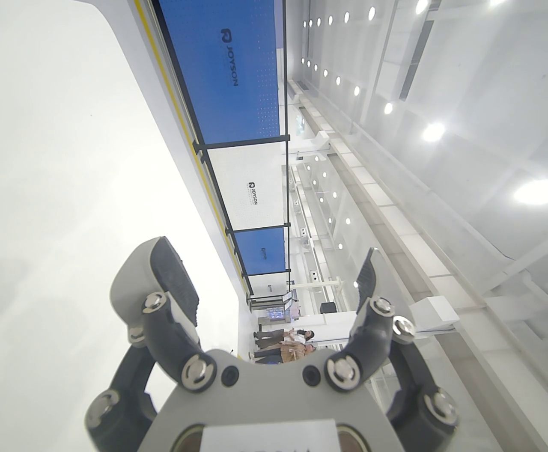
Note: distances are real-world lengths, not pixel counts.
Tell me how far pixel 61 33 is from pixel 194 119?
222.1 centimetres

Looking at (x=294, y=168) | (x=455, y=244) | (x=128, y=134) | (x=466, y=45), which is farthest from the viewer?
(x=294, y=168)

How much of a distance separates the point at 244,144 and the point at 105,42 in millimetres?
2163

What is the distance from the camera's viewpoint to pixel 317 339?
13.061ft

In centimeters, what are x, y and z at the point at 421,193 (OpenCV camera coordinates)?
(279.6, -85.8, 359.5)

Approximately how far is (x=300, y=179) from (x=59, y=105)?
265.13 inches

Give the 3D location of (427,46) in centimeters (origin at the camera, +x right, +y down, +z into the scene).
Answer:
(231.0, -288.0, 275.3)

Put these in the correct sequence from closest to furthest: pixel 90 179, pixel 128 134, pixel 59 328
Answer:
pixel 59 328 < pixel 90 179 < pixel 128 134

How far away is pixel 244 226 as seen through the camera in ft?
10.256

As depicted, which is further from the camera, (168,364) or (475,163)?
(475,163)

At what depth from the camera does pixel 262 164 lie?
2.444 metres

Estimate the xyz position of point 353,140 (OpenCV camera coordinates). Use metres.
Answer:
(2.155, -2.629, 5.079)

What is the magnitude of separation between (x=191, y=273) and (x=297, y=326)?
4177 mm

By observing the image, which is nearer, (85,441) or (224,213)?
(85,441)

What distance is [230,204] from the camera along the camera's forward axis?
9.357 ft

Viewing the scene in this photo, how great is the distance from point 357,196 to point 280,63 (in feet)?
13.101

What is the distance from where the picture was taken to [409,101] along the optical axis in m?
3.330

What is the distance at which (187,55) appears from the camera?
1.683 metres

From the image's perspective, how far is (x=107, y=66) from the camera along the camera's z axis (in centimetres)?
27.3

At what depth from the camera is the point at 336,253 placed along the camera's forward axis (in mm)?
5723

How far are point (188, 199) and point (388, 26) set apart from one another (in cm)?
497.4

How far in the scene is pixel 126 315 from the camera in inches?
3.15

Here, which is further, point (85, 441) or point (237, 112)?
point (237, 112)
